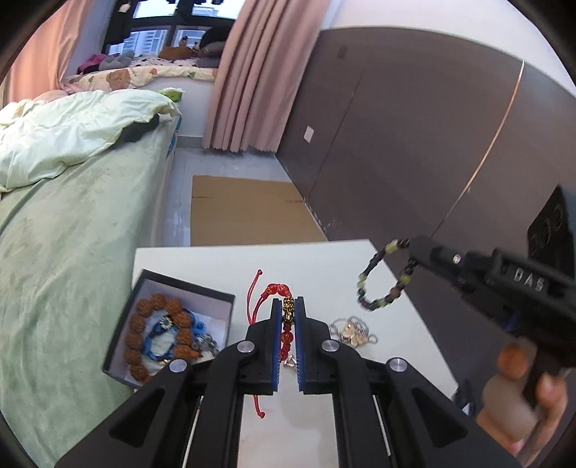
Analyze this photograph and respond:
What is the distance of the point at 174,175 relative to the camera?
1207mm

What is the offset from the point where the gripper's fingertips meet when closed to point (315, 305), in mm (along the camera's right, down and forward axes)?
(41, 50, 181)

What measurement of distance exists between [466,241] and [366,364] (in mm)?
694

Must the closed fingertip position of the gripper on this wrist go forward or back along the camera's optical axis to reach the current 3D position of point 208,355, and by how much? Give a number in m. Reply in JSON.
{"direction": "forward", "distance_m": 0.062}

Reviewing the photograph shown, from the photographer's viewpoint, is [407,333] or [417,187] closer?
[407,333]

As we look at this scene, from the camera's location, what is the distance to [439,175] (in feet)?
1.95

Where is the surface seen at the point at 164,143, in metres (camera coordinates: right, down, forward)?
(-0.432, -0.361, 0.625)

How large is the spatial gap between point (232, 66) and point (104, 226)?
1.39 m

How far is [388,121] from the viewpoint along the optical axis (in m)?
0.75

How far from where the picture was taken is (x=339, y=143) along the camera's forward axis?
105.8 cm

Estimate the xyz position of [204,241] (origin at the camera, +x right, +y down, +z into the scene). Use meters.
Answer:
(-0.366, -0.024, 0.924)

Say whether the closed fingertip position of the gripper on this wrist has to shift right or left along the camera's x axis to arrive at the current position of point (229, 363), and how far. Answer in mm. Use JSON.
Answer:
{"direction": "left", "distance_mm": 21}

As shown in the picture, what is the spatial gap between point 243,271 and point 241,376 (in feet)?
0.82

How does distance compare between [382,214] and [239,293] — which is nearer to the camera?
[239,293]

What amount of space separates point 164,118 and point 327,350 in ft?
3.19

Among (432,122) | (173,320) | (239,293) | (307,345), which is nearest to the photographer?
(307,345)

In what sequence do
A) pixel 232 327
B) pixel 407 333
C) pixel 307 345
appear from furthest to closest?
pixel 407 333 → pixel 232 327 → pixel 307 345

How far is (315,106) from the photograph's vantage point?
1230mm

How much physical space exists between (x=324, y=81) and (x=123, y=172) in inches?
50.78

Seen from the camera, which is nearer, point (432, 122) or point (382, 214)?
point (432, 122)

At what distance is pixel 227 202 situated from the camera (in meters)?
1.16

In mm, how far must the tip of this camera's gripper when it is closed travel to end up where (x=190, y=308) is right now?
150

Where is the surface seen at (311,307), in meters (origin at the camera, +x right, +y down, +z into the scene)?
(0.033, 0.087, 0.306)

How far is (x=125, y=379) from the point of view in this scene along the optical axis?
138 mm

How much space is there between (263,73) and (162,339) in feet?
5.22

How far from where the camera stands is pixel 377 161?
841 mm

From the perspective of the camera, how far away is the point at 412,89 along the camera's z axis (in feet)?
2.00
